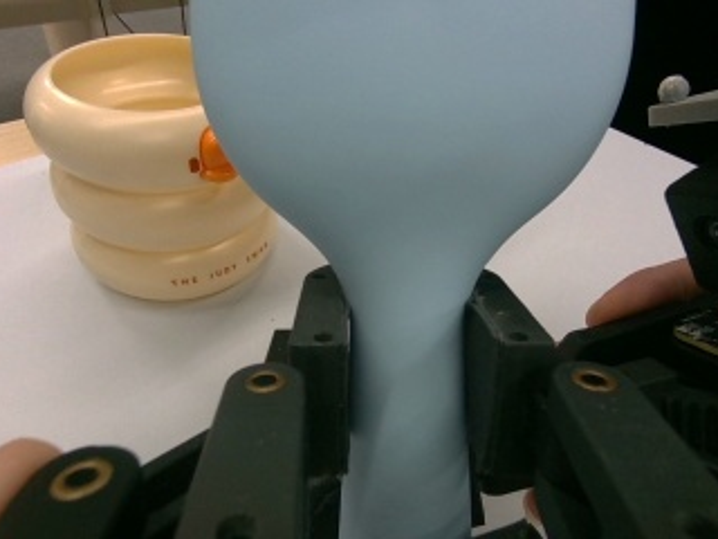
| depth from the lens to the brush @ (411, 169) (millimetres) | 76 |
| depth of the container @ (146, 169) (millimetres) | 184 |
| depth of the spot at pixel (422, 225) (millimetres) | 81 |
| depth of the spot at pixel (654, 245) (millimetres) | 328 |
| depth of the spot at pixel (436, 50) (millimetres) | 71 |
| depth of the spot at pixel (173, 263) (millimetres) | 222 |
